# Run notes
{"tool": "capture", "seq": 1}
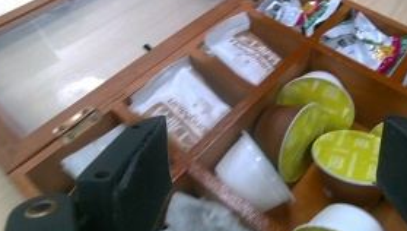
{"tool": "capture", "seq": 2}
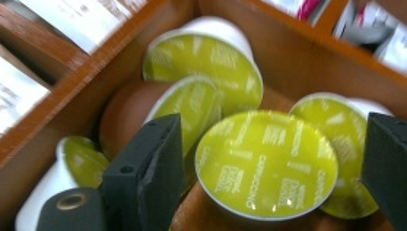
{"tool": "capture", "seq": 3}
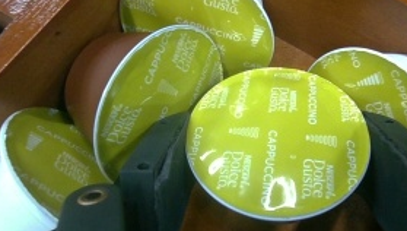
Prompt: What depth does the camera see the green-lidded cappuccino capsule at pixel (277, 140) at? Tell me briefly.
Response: The camera is 77 millimeters from the green-lidded cappuccino capsule at pixel (277, 140).

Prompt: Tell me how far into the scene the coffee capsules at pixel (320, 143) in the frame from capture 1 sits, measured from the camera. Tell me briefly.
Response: Close to 192 millimeters.

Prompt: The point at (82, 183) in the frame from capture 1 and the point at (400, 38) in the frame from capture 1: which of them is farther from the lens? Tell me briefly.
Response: It would be the point at (400, 38) in the frame from capture 1.

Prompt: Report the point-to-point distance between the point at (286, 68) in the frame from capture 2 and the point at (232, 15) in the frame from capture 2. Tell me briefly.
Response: Best guess: 35 millimeters.

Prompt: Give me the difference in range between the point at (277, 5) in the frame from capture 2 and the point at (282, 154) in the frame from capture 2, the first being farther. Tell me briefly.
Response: Something like 35 millimeters.

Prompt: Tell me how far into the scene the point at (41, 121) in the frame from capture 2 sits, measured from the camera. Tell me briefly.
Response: The camera is 106 millimeters from the point at (41, 121) in the frame from capture 2.

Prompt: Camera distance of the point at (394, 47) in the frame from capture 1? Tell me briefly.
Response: The camera is 226 millimeters from the point at (394, 47) in the frame from capture 1.

